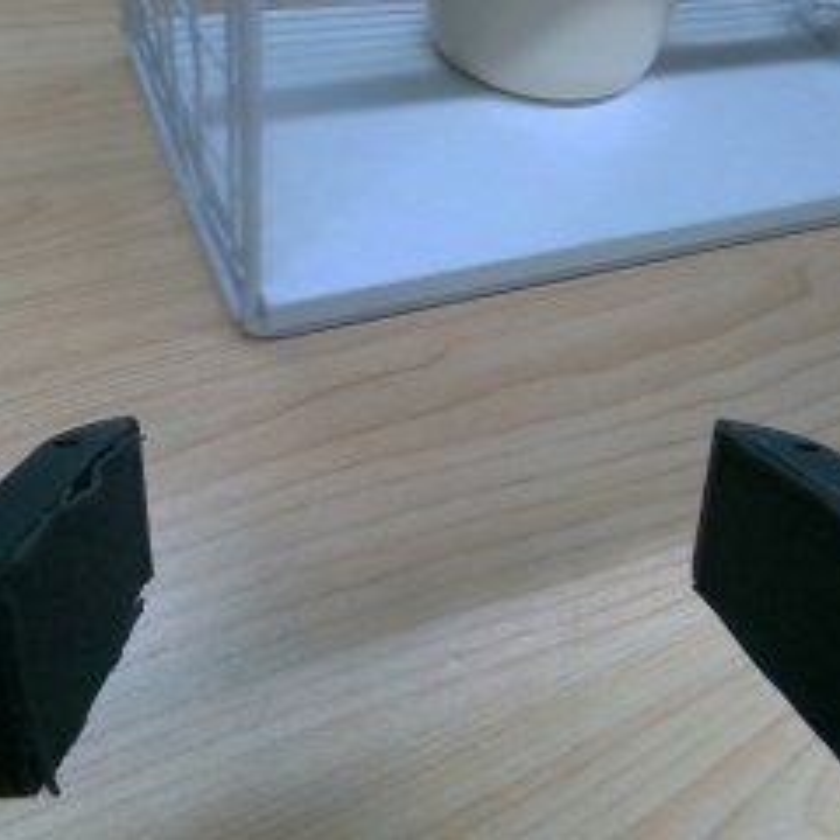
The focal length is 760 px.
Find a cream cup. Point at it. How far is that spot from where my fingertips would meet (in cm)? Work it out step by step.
Where the fingertips would meet: pixel (411, 470), depth: about 11.4 cm
Cream cup: pixel (551, 43), depth: about 24.4 cm
Forward = object depth - fingertip depth = 24.4 - 11.4 = 13.0 cm
Right of the fingertips: about 5.6 cm
Down from the fingertips: about -12.9 cm
Straight-line distance = sqrt(forward^2 + right^2 + down^2) = sqrt(13.0^2 + 5.6^2 + (-12.9)^2) = 19.2 cm
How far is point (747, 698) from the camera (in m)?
0.16
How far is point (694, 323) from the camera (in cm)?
22.7
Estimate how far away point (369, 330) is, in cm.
21.2
